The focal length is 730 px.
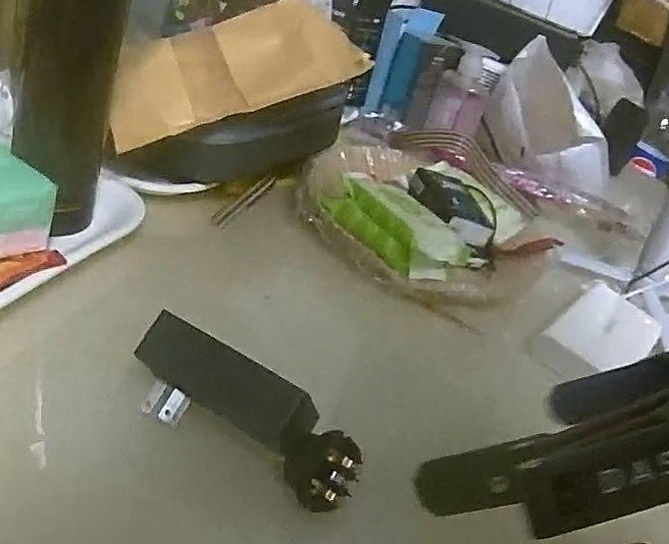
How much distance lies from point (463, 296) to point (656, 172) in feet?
3.028

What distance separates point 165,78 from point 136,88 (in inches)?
0.90

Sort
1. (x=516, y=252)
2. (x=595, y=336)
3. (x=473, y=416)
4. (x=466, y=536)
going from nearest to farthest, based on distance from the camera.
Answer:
(x=466, y=536), (x=473, y=416), (x=595, y=336), (x=516, y=252)

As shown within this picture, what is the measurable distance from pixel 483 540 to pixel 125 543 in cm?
18.9

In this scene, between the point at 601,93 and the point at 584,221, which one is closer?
the point at 584,221

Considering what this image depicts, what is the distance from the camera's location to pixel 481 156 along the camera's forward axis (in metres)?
0.739

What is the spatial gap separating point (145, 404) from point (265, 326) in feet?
0.388

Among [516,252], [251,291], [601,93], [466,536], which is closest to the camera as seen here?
[466,536]

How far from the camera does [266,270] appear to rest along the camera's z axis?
0.530 metres

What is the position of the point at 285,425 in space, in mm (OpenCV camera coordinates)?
(-22, 69, 326)

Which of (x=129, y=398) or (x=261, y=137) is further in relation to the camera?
(x=261, y=137)

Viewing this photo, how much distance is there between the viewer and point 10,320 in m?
0.400

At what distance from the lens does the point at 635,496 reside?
158 millimetres

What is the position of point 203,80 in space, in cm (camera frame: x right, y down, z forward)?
(-9.5, -15.0, 54.4)

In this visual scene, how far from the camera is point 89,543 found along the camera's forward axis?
28.9 cm

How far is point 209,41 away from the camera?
572mm

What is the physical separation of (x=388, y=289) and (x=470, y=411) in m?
0.133

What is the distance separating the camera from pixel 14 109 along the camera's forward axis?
45.4cm

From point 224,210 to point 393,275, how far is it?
145mm

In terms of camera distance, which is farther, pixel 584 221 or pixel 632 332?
pixel 584 221

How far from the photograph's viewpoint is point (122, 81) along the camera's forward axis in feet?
1.768

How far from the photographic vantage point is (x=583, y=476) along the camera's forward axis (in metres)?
0.161

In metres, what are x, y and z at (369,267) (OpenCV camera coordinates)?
(0.027, -0.004, 0.564)
